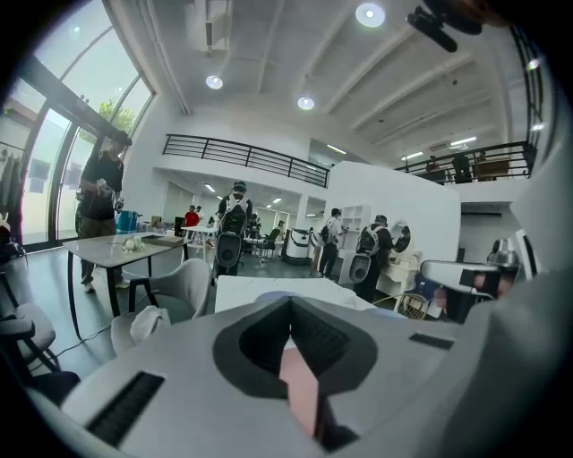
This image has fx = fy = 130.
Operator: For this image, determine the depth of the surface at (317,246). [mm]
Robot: 3748mm.
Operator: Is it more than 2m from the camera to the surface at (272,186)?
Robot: Yes.
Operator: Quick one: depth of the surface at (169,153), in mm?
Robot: 3326mm.
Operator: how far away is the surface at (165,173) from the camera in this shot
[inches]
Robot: 148.5in.
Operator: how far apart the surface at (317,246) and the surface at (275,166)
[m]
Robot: 2.989m.
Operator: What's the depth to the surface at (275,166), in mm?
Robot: 4370mm.
